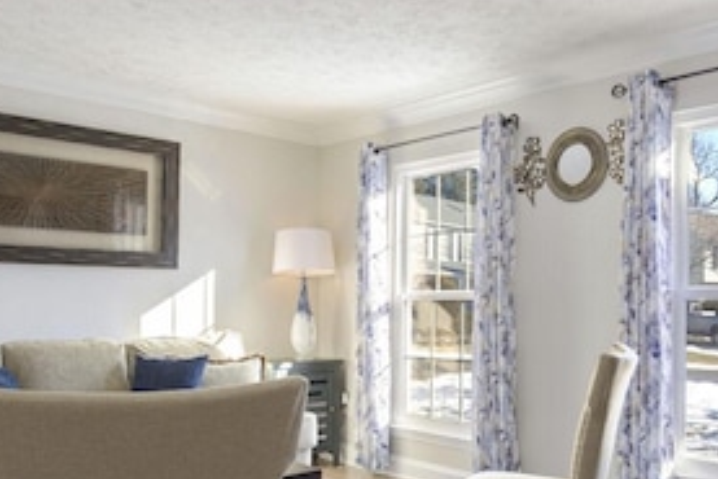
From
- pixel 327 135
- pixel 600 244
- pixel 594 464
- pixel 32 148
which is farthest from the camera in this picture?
pixel 327 135

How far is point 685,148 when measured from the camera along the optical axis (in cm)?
361

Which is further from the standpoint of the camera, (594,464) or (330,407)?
(330,407)

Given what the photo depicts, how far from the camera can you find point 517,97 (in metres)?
4.40

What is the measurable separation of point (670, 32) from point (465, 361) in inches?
89.3

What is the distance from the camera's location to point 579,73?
13.3ft

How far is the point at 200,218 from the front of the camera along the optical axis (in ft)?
17.3

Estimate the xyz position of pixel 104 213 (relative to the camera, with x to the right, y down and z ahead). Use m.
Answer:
(-1.54, -0.13, 4.82)

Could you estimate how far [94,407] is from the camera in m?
1.36

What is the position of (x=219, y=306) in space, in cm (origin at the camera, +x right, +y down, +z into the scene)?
(-96, 50, 532)

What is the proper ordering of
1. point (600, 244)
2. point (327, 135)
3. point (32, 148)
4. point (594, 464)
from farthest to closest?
point (327, 135) → point (32, 148) → point (600, 244) → point (594, 464)

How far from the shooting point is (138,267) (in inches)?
194

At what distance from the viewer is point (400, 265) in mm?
5179

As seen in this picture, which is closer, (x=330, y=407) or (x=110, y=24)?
(x=110, y=24)

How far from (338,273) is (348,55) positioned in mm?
1925

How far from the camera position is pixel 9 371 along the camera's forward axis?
13.0 ft

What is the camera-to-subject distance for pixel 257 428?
145cm

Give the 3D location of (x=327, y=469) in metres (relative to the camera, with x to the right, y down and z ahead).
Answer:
(-0.22, 1.67, 5.19)

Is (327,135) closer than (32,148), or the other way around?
(32,148)

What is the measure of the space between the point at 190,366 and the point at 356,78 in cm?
195

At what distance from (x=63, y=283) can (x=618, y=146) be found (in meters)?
3.32

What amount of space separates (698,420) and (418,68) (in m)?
2.46

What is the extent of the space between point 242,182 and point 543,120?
2272 millimetres
